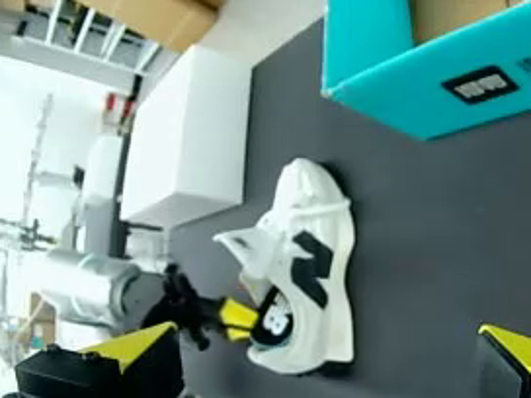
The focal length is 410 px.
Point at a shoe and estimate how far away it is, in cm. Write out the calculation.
Location: (295, 254)
Endpoints: (276, 189), (312, 369)
Span in the image = sqrt((312 - 276)^2 + (369 - 189)^2) = 184 px
Real span ≈ 23.9 cm
Depth = focal length * real span / span in the image = 410 * 23.9 / 184 = 53.3 cm
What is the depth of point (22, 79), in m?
3.828
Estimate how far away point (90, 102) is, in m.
4.396
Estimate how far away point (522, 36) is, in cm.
26.4
